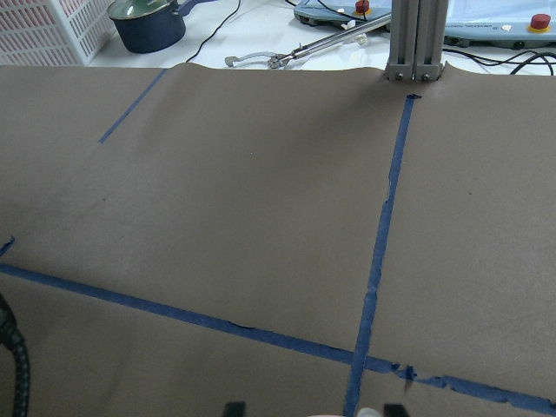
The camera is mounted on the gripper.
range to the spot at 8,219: 48.0 cm
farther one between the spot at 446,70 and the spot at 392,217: the spot at 446,70
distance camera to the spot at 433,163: 42.5 cm
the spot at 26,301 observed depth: 39.2 cm
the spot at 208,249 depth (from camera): 39.8 cm
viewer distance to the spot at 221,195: 44.7 cm
